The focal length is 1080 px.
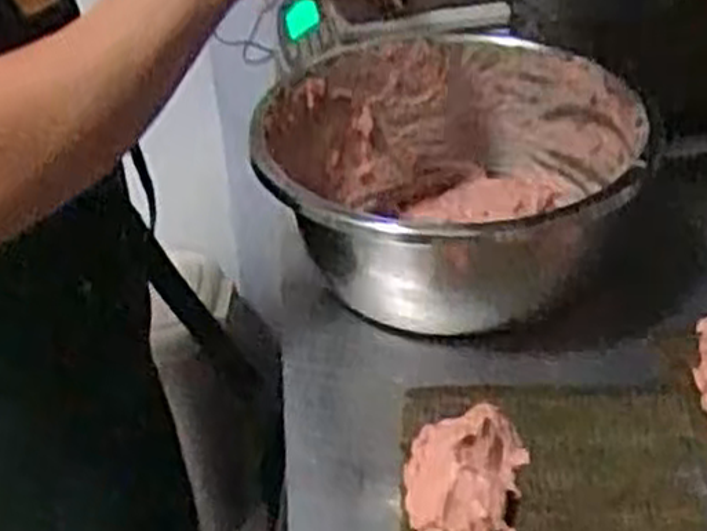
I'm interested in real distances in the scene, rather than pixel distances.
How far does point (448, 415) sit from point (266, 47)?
784 mm

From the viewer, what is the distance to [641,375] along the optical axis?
0.73m

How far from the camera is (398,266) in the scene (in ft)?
2.39

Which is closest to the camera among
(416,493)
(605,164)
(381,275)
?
(416,493)

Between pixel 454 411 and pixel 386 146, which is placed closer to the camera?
pixel 454 411

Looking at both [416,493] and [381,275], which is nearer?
[416,493]

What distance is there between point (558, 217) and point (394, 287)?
0.414 ft

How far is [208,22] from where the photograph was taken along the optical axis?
0.93 meters

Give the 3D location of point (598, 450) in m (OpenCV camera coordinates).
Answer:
(0.163, 0.122, 0.697)

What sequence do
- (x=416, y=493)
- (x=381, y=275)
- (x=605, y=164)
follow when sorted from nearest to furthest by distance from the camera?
(x=416, y=493), (x=381, y=275), (x=605, y=164)

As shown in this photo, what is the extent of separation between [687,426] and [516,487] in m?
0.13

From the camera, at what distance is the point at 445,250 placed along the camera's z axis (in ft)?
2.34

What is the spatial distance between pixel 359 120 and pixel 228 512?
0.37m

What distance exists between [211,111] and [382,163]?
694 millimetres

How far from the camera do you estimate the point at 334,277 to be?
805mm

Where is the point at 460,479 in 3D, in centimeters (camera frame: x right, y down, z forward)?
(6.4, 12.7, 63.3)

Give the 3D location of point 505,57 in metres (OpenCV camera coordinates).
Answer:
(0.130, -0.177, 0.918)

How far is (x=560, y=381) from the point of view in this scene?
75.1 cm

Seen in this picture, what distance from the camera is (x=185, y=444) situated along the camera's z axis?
95.5 cm

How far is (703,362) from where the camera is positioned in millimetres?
710

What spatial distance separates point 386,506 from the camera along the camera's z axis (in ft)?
2.17

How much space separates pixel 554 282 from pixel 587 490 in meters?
0.15

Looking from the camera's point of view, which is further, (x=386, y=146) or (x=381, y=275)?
(x=386, y=146)
